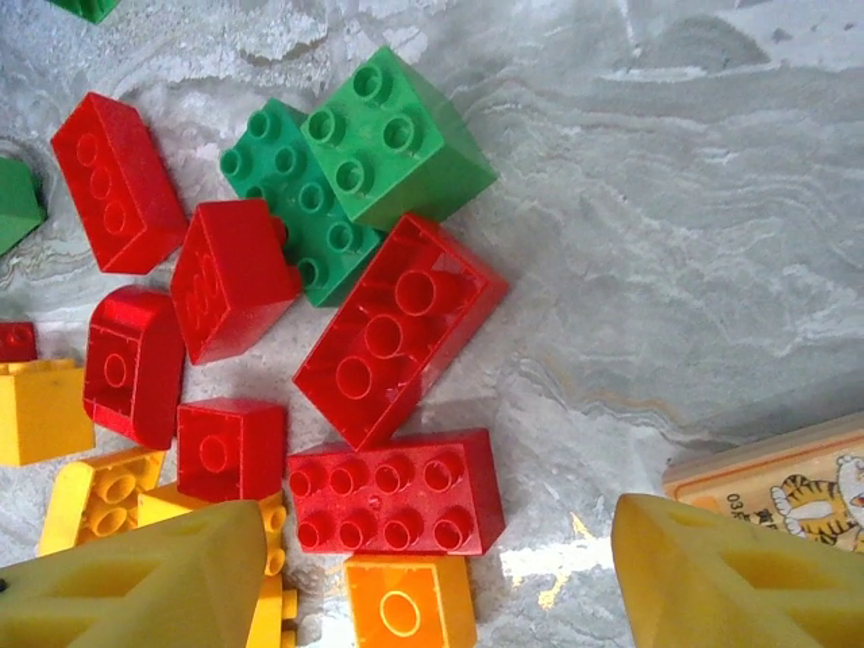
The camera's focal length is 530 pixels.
> Should I advise someone starting from the green brick at pixel x=394, y=147 to search to the right in the image for the red lego at pixel x=124, y=196? Return JSON.
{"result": "no"}
> Considering only the red lego at pixel x=124, y=196 and the green brick at pixel x=394, y=147, is the red lego at pixel x=124, y=196 in the foreground or the background? Return JSON.
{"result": "the background"}
> If air were blown at the yellow-orange lego at pixel x=46, y=424 from the photo's middle outward, which way would the yellow-orange lego at pixel x=46, y=424 be pushed, left or right? Return JSON.
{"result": "left"}
> To close the gap between the green brick at pixel x=394, y=147 and the yellow-orange lego at pixel x=46, y=424 by moving only the green brick at pixel x=394, y=147, which way should the arm slide it in the image, right or left? Return JSON.
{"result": "left"}
> To set a sponge in the same half of the image as the red lego at pixel x=124, y=196, should the robot put it in the right or left half? Return JSON.
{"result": "left"}
